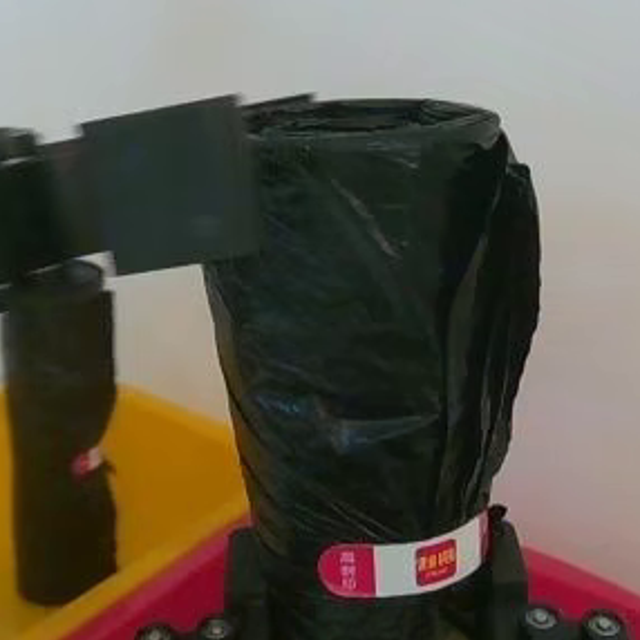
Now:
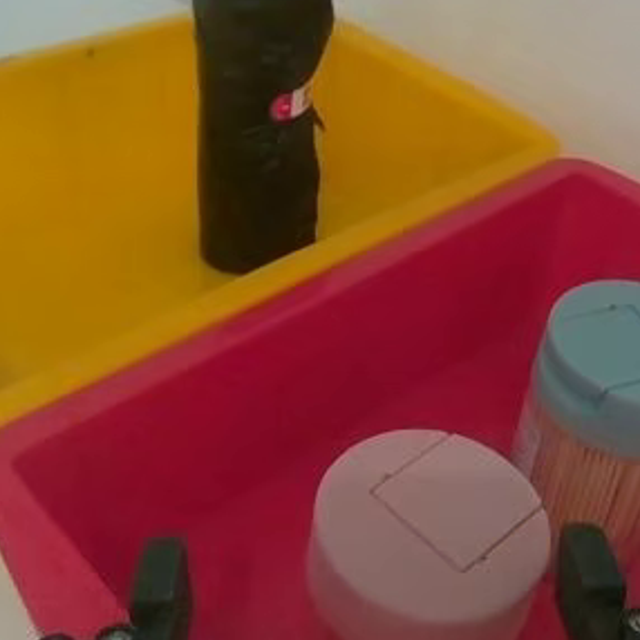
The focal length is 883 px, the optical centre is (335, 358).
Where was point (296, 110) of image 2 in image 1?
[93, 464]
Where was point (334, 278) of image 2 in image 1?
[141, 594]
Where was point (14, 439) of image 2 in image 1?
out of view
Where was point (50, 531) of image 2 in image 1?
out of view
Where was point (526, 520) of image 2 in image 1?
out of view
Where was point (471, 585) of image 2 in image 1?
out of view
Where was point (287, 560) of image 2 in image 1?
out of view
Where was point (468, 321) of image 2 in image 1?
hidden
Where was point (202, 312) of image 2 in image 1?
[38, 638]
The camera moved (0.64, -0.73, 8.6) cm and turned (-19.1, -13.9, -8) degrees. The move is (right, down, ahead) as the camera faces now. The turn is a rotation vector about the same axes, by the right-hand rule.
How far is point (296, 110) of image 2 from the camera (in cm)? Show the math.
In image 1: (93, 464)
Lens distortion: small
Without the rotation = (93, 464) rotated by (19.1, 13.9, 8) degrees = (320, 148)
Disparity in y = 148 - 110 = 38 px
Pixels from centre = 148 - 358 = -210 px
Depth = (focal length * move down - pixels from centre * move ahead) / disparity = (883 * (-0.73) - (-210) * 8.6) / 38 = (-644.59 - (-1806)) / 38 = 1161.41 / 38 = 30.6 cm
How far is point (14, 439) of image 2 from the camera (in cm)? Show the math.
In image 1: out of view, so can't triangulate
Depth: about 19.9 cm
